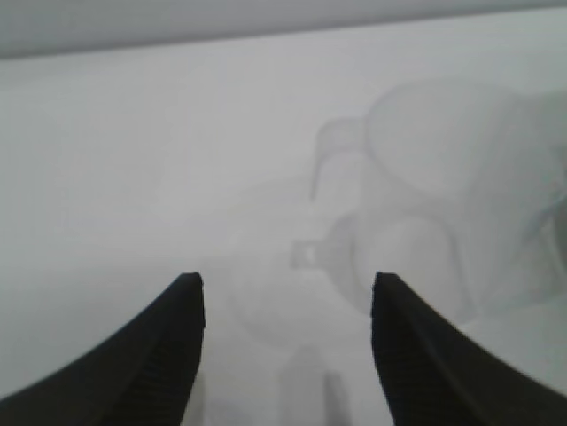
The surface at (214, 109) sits 29.2 cm from the camera.
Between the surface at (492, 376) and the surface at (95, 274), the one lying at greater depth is the surface at (95, 274).
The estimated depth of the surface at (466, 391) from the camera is 7.0 cm.
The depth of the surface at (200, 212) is 23.2 cm.
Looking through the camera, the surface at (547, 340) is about 18.8 cm away.
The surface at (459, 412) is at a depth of 6.8 cm.
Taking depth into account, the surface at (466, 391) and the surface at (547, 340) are 14.3 cm apart.
